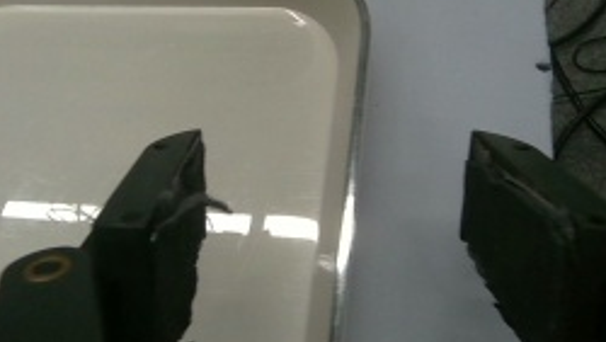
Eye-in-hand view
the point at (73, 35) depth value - 6.5 inches
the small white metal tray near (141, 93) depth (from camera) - 6.0 inches
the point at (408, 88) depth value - 5.7 inches
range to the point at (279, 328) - 4.9 inches
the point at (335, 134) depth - 5.5 inches
